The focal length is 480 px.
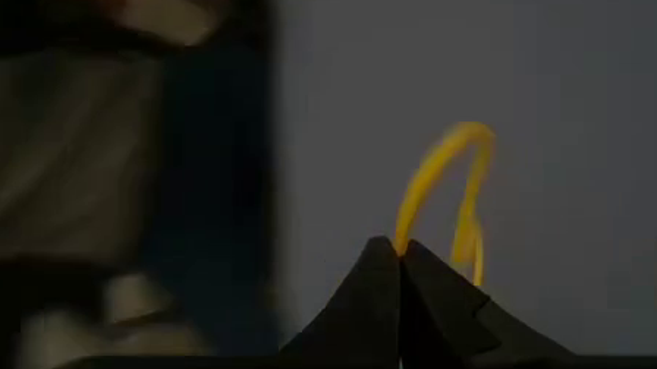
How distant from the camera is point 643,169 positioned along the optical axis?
0.748 feet

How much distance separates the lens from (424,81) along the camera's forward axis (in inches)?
12.36

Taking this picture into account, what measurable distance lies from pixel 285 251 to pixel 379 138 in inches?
4.60

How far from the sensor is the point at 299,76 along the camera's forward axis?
390 millimetres

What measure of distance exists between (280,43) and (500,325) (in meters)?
0.377

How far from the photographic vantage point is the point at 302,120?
0.381m

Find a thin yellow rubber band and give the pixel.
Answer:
(445,189)

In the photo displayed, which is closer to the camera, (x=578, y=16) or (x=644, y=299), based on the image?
(x=644, y=299)

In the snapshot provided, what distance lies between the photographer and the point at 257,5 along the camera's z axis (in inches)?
16.17

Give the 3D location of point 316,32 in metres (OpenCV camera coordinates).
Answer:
(-0.010, -0.122, 0.384)

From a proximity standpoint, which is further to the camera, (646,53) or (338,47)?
(338,47)

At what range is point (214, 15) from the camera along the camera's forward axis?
1.286 ft

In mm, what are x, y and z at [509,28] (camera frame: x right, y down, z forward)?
(109, -94, 281)

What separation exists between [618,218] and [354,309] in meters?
0.215

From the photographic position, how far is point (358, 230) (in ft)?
1.093

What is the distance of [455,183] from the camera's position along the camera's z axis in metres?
0.291

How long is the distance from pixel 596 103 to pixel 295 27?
24.7cm
